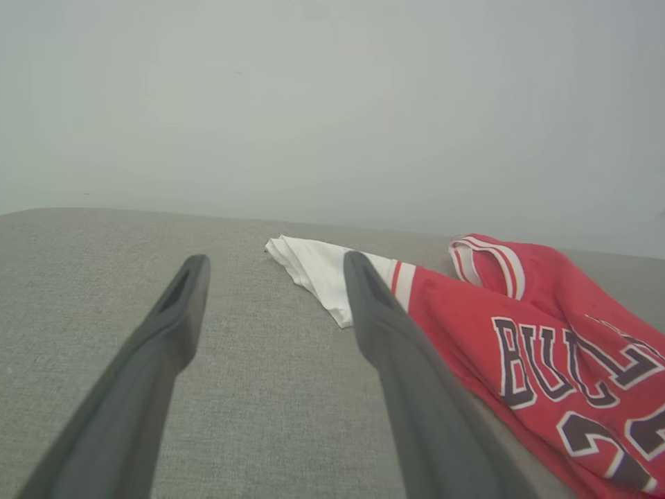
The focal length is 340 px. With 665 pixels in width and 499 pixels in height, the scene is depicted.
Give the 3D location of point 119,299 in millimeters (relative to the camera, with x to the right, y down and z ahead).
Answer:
(-179, 43, 268)

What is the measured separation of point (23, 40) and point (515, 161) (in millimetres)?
815

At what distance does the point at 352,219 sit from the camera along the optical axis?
644 millimetres

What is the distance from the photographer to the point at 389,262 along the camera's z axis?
0.290m

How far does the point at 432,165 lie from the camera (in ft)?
1.998

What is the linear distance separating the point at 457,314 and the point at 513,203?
1.636ft

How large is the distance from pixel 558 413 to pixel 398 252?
227mm

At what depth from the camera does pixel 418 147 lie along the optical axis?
0.590 m

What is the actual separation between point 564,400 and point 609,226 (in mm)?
646

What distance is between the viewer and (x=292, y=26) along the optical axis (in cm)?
47.5

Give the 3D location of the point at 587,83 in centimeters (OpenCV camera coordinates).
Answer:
(41.0, -26.8, 56.9)

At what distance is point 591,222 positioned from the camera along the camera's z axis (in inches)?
27.85

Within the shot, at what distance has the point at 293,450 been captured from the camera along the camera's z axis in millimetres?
197

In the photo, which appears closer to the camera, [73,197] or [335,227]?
[335,227]

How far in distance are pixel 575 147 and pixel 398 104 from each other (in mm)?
330

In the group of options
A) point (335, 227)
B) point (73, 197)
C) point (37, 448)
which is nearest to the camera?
point (37, 448)

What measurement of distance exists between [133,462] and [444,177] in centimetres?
63.5

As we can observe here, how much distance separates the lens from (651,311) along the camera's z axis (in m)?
0.394

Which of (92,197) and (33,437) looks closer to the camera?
(33,437)

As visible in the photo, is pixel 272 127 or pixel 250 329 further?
pixel 272 127

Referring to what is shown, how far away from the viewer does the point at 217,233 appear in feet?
1.294

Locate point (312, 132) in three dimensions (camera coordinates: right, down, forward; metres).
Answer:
(-0.034, -0.193, 0.554)

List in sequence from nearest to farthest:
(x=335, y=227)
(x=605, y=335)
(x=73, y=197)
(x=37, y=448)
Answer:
(x=37, y=448) < (x=605, y=335) < (x=335, y=227) < (x=73, y=197)
